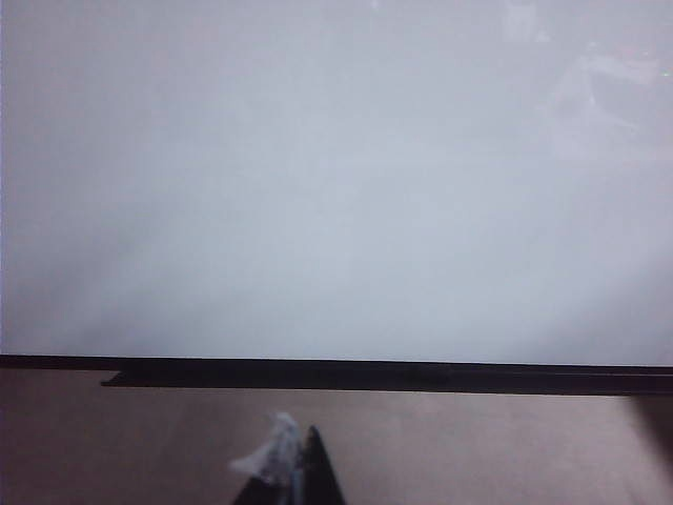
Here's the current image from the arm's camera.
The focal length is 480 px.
Along the camera's viewing axis, the whiteboard near [317, 189] is 417 mm out.
Along the camera's viewing axis, pixel [333, 195] is 418 mm out.
From the lens, pixel [86, 281] is about 469 mm away.
The camera sees pixel [244, 31] at a depth of 365 mm.
The z-distance from the camera to pixel [472, 445] is 1262 mm.
Pixel [358, 238] sits 434 mm from the camera.
The distance of the whiteboard near [317, 189] from pixel [264, 277] is about 103 mm.
